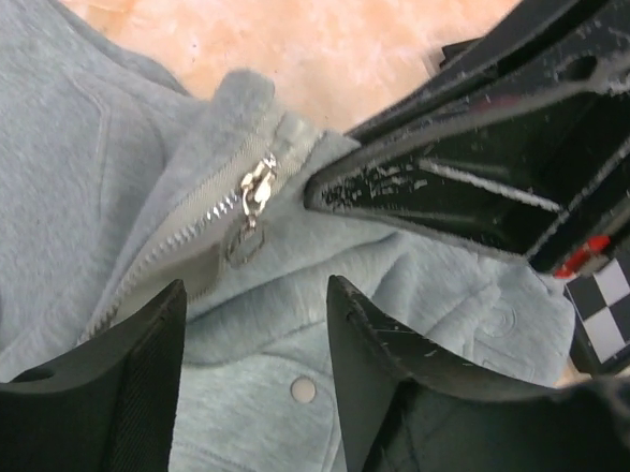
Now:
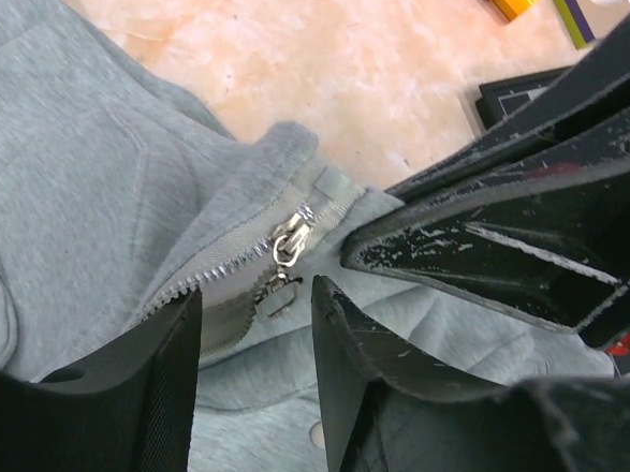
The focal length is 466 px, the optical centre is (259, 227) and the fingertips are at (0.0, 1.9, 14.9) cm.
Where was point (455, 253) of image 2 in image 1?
[412, 191]
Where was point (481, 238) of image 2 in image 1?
[434, 175]
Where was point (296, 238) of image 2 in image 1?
[263, 187]
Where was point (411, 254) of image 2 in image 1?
[370, 194]
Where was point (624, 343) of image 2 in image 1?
[568, 266]
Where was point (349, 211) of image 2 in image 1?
[309, 156]
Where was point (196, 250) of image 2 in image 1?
[168, 209]
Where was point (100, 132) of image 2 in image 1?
[63, 100]
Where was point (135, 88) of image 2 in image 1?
[99, 57]
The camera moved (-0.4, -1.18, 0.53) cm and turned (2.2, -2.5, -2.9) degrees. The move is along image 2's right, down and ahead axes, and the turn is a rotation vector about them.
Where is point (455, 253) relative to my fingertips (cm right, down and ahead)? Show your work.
In image 1: (412, 191)
Lens distortion: small
Without the rotation = (412, 191) rotated by (-2.2, 2.5, 2.9) degrees = (436, 217)
Shift in y = 217 - 253 = -36 px
Pixels from centre = 217 - 227 = -10 px
Depth = (focal length · move down - pixels from centre · move ahead) / shift = (466 · (-1.18) - (-10) · 0.53) / (-36) = (-549.88 - (-5.3)) / (-36) = -544.58 / (-36) = 15.1 cm
Right of the camera = (x - centre x) · depth / focal length = (455 - 259) · 15.1 / 466 = 6.4 cm
Down from the camera = (y - centre y) · depth / focal length = (253 - 227) · 15.1 / 466 = 0.8 cm
From the fingertips = (right, down, depth) - fingertips = (6.4, 0.8, 15.1) - (0.0, 1.9, 14.9) = (6.4, -1.1, 0.2) cm
If I closed now, would that point be between the fingertips? no
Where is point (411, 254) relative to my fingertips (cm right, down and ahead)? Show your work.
In image 1: (370, 194)
Lens distortion: small
Without the rotation = (370, 194) rotated by (-2.2, 2.5, 2.9) degrees = (393, 218)
Shift in y = 218 - 254 = -36 px
Pixels from centre = 218 - 227 = -9 px
Depth = (focal length · move down - pixels from centre · move ahead) / shift = (466 · (-1.18) - (-9) · 0.53) / (-36) = (-549.88 - (-4.77)) / (-36) = -545.11 / (-36) = 15.1 cm
Right of the camera = (x - centre x) · depth / focal length = (411 - 259) · 15.1 / 466 = 4.9 cm
Down from the camera = (y - centre y) · depth / focal length = (254 - 227) · 15.1 / 466 = 0.9 cm
From the fingertips = (right, down, depth) - fingertips = (4.9, 0.9, 15.1) - (0.0, 1.9, 14.9) = (4.9, -1.0, 0.2) cm
If I closed now, would that point be between the fingertips? maybe
